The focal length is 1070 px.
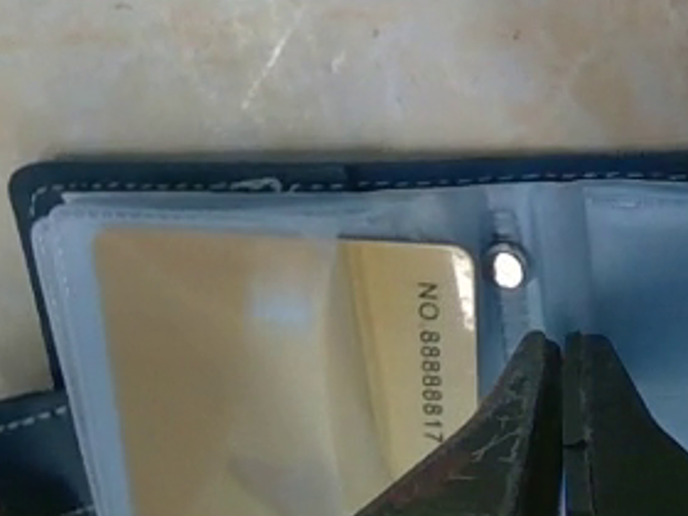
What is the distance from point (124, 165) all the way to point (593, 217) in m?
0.074

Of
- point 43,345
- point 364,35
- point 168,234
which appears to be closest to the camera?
point 364,35

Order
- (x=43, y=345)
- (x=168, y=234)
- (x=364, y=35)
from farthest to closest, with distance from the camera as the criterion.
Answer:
(x=43, y=345), (x=168, y=234), (x=364, y=35)

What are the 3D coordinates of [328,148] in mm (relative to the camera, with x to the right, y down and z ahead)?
(-2, -16, 158)

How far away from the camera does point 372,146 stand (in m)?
0.155

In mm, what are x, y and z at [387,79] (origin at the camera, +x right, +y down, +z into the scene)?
(6, -25, 151)

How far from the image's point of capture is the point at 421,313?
0.159 meters

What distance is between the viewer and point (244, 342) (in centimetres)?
17.2

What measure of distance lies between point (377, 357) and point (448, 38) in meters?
0.050

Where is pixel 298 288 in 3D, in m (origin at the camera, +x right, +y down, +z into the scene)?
(-0.006, 0.004, 0.166)

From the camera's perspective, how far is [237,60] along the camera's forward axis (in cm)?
16.0

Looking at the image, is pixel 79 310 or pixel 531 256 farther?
pixel 79 310

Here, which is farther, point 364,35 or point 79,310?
point 79,310

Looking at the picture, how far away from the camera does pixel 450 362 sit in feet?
0.522

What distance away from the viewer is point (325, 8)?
5.94 inches

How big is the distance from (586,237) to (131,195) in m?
0.071

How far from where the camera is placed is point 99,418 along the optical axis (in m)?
0.186

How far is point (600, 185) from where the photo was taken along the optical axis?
0.466ft

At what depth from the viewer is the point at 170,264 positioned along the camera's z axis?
0.566 feet

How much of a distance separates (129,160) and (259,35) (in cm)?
3.1

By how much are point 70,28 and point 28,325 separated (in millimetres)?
53

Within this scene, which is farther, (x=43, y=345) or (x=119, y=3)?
(x=43, y=345)
